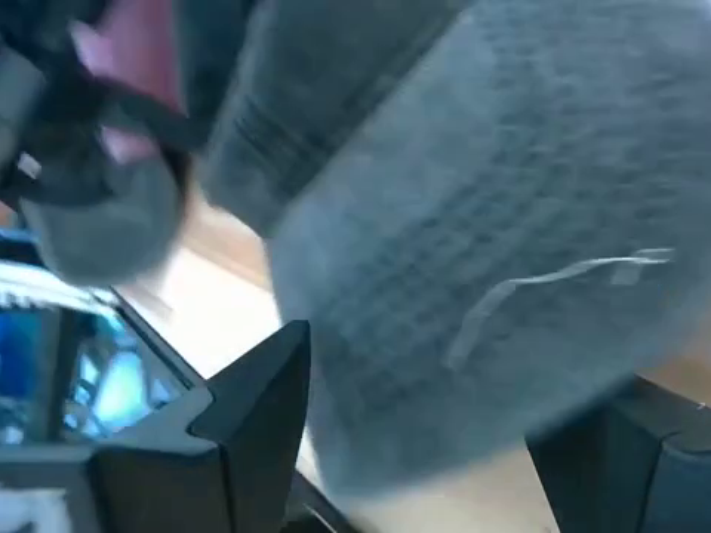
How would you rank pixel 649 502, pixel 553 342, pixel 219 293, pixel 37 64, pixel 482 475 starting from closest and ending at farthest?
1. pixel 649 502
2. pixel 553 342
3. pixel 482 475
4. pixel 37 64
5. pixel 219 293

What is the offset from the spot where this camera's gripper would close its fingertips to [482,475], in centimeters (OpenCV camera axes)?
(2.4, 4.4, 3.3)

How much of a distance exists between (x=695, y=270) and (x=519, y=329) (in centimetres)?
2.9

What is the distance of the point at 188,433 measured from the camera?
6.1 centimetres

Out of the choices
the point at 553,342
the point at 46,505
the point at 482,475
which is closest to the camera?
the point at 46,505

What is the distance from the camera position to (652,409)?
2.58 inches

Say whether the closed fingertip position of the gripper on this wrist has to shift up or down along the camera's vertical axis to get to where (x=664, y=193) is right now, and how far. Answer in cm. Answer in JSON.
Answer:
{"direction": "up", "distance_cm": 3.0}

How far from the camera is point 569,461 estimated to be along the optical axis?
7.9 cm

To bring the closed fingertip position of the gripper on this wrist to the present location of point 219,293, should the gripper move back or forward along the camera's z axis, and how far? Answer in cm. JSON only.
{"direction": "forward", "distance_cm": 17.0}

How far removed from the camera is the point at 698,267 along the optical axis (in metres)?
0.074

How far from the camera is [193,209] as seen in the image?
30.6 cm

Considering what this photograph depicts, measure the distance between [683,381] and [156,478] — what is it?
0.359ft

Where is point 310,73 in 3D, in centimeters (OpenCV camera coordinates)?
(-1.2, -5.1, 12.7)

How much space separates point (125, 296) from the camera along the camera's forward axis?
359 millimetres

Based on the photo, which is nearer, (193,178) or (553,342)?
(553,342)

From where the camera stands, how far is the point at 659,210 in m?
0.076

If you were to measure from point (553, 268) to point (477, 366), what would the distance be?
24 mm

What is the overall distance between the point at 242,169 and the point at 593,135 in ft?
0.326

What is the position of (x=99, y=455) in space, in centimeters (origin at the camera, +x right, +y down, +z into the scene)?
(-1.8, 1.4, 3.5)

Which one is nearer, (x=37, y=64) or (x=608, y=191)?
(x=608, y=191)

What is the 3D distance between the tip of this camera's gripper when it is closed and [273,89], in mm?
79

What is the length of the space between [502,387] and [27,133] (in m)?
0.184

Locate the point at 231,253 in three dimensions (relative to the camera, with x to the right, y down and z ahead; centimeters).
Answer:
(-6.8, -0.7, 27.0)

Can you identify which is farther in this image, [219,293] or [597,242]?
[219,293]

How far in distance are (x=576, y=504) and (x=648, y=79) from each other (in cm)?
7.1

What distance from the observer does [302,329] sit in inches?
3.89

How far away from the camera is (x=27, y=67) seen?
164 mm
